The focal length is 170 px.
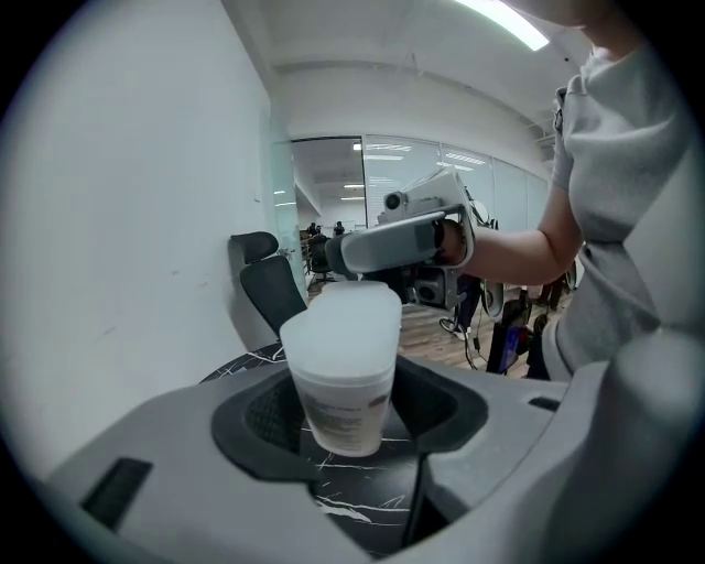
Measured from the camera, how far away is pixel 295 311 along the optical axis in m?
1.028

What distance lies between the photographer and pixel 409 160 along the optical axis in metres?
1.930

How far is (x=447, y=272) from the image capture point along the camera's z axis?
0.522 feet

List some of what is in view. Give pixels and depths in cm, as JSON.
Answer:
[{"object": "container", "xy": [350, 402], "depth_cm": 5.9}]

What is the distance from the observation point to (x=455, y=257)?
0.493ft

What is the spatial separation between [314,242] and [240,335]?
2.969m

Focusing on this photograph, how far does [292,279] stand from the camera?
44.60 inches

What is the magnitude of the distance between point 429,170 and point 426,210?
2575mm

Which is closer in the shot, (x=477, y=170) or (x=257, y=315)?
(x=257, y=315)

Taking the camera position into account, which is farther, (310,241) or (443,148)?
(310,241)

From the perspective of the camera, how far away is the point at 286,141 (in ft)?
5.184

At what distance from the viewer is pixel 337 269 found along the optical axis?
0.104 metres

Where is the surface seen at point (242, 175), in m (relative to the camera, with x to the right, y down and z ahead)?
(-0.667, -0.639, 0.819)

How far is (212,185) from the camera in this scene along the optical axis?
1.829 ft

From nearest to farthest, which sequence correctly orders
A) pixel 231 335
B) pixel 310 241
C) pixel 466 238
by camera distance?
pixel 466 238 < pixel 231 335 < pixel 310 241

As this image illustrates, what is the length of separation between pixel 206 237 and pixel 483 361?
226.3 cm

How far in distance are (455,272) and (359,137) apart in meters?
2.452

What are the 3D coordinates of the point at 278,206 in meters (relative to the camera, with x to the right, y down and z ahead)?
(-0.705, -0.702, 1.451)
